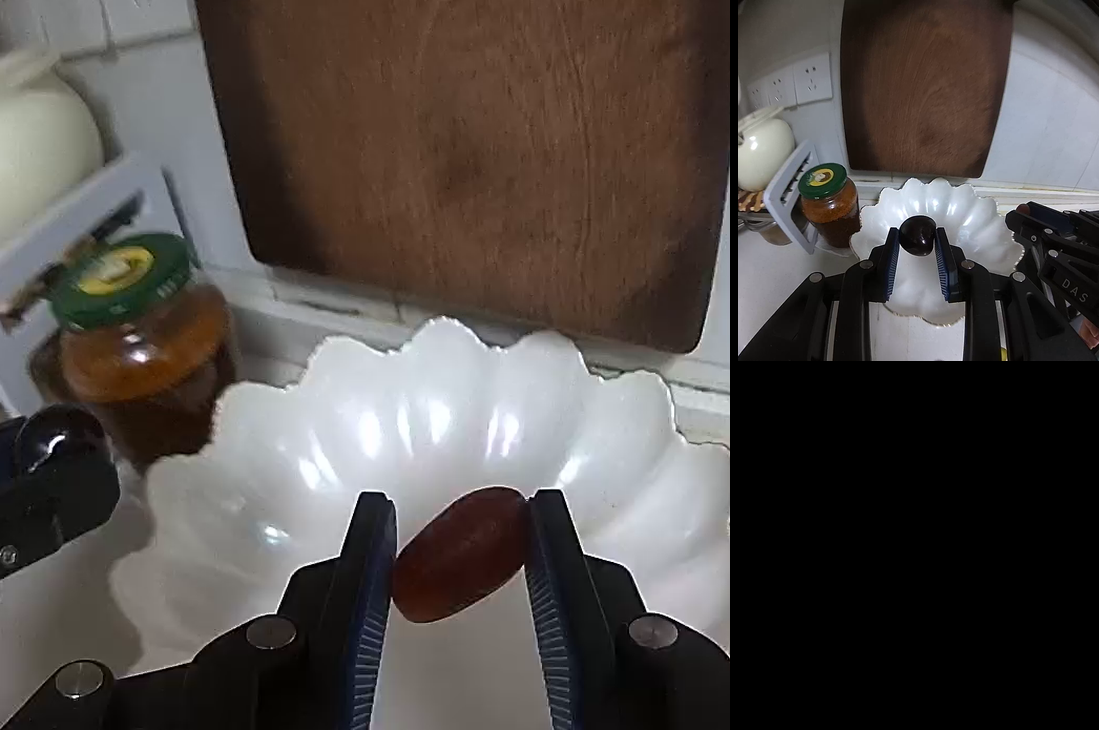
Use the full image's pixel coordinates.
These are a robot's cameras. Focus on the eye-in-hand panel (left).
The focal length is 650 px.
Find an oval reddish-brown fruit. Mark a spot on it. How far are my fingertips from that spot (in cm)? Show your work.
Where the fingertips would meet: at (463, 513), depth ≈ 12.9 cm
Oval reddish-brown fruit: at (458, 553), depth ≈ 11.4 cm
Forward = object depth − fingertip depth = 11.4 − 12.9 = -1.5 cm
Right of the fingertips ≈ -0.1 cm
Down from the fingertips ≈ 0.4 cm
Total distance = √(forward² + right² + down²) = √((-1.5)² + (-0.1)² + 0.4²) = 1.6 cm
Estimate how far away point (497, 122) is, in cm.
26.7
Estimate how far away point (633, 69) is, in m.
0.23
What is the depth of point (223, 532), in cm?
30.9
